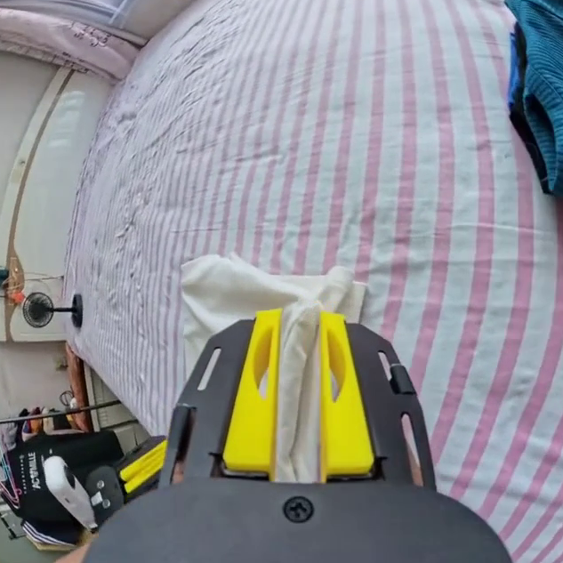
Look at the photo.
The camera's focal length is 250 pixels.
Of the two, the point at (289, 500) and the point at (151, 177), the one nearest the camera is the point at (289, 500).
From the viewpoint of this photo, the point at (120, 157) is 34.1 inches away.
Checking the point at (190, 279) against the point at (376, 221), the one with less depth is the point at (376, 221).
